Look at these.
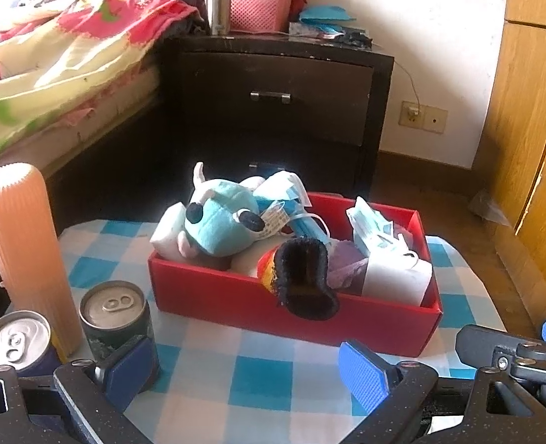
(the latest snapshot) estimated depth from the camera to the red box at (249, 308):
34.0 cm.
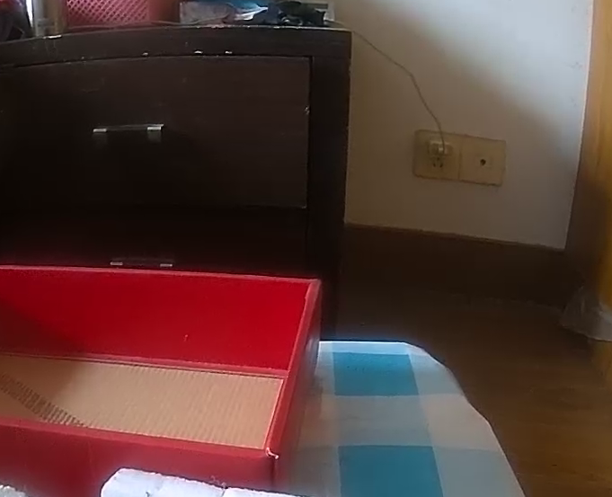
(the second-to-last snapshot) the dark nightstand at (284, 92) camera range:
80.6 cm.
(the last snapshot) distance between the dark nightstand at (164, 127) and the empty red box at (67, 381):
47.1 cm.
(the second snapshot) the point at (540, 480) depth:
74.9 cm.
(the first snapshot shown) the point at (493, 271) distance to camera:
90.1 cm.
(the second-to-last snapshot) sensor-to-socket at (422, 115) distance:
116.8 cm.
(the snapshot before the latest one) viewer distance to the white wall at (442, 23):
99.3 cm.
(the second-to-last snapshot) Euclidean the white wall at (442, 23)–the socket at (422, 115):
33.7 cm.
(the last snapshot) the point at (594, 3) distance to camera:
107.6 cm.
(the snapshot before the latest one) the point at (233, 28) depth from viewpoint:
89.9 cm.
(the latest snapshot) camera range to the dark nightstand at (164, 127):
81.5 cm.
